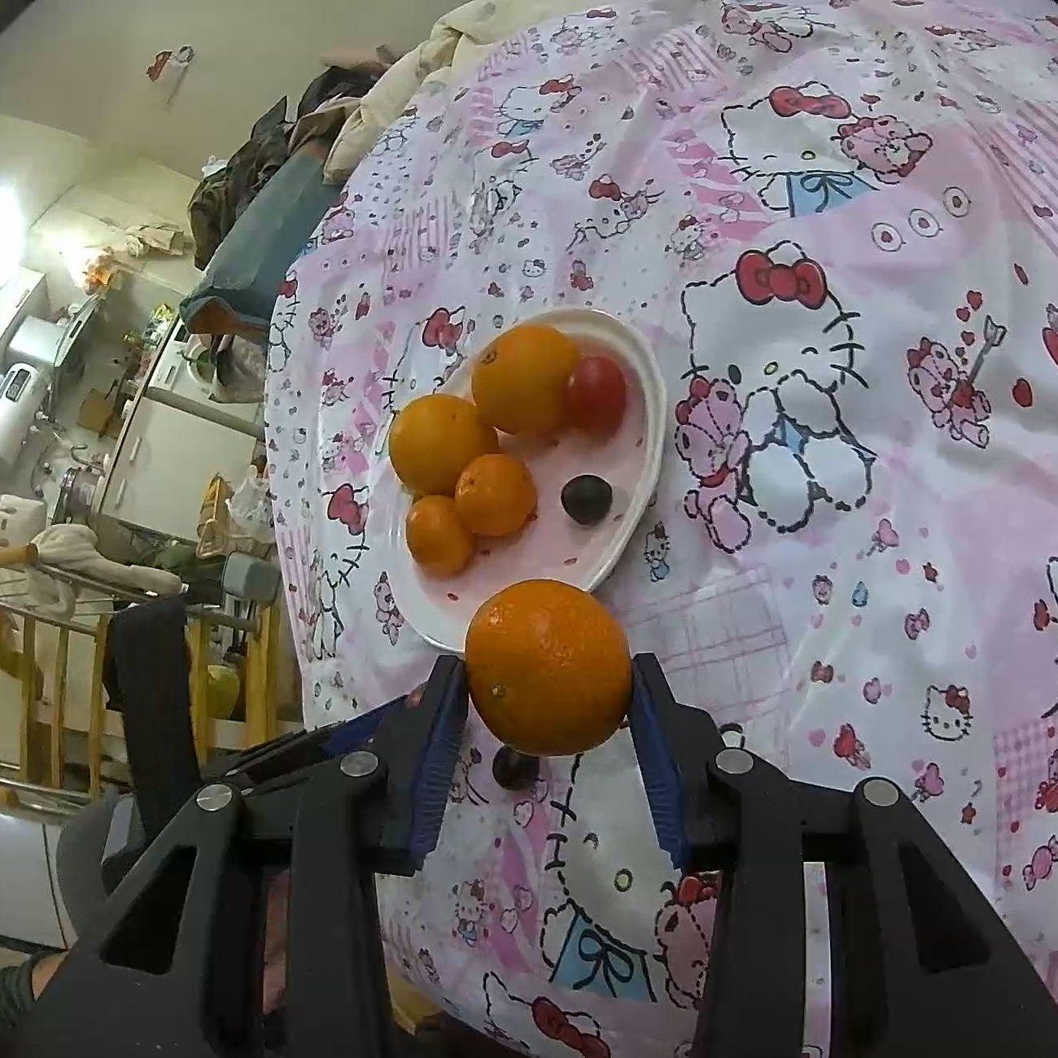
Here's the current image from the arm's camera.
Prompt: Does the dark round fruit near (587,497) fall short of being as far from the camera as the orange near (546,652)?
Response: no

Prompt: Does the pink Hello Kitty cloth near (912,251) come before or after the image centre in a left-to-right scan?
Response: after

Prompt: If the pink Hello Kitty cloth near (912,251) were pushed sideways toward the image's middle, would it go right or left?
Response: left

